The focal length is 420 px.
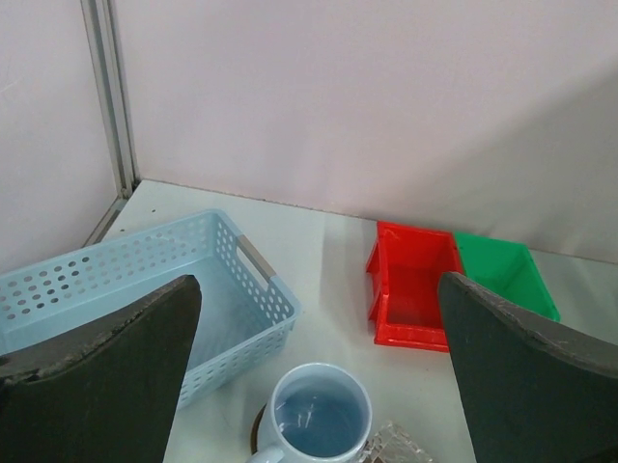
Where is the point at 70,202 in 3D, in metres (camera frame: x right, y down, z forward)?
(-0.343, -0.042, 0.607)

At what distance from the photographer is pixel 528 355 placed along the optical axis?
0.08 metres

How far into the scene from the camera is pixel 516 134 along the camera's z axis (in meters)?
0.63

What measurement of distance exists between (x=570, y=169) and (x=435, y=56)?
30.4 centimetres

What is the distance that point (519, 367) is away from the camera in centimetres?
8.7

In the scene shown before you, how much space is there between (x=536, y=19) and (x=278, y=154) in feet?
1.35

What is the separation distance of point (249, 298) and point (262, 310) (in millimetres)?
32

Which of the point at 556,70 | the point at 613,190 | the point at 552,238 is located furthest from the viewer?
the point at 552,238

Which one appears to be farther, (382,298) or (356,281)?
(356,281)

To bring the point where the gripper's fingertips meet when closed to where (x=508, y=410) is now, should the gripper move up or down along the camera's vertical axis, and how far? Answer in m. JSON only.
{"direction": "down", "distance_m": 0.022}

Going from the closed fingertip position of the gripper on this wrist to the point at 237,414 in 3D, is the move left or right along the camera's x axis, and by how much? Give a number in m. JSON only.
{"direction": "left", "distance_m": 0.083}

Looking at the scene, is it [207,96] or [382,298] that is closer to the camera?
[382,298]

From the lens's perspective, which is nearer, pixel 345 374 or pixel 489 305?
pixel 489 305

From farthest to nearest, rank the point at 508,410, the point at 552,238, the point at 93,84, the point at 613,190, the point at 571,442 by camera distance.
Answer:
the point at 552,238 → the point at 613,190 → the point at 93,84 → the point at 508,410 → the point at 571,442

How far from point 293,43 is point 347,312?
15.09 inches

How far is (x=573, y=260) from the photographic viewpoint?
2.490 ft

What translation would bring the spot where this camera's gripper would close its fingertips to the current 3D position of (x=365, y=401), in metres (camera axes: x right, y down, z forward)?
(0.048, 0.136, 0.226)

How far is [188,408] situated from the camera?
0.46 m

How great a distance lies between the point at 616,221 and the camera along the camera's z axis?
717 mm

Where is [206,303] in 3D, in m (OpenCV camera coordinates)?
(-0.137, 0.096, 0.560)

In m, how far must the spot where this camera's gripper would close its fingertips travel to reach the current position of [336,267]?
0.51

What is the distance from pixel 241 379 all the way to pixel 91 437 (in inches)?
17.10

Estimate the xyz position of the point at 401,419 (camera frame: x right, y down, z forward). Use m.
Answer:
(0.109, 0.222, 0.485)

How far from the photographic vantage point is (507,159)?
0.66m

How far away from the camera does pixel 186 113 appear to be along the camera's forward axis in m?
0.66

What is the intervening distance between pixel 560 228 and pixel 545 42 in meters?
0.34

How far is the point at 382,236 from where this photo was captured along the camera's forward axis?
59.9cm
